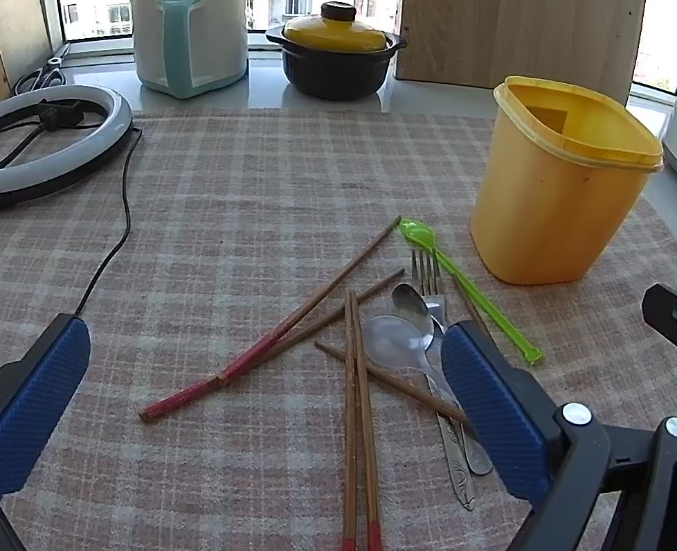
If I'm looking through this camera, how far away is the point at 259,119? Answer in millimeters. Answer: Roughly 483 millimetres
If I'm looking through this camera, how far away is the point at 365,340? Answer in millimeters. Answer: Roughly 297 millimetres
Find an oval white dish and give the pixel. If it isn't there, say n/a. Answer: n/a
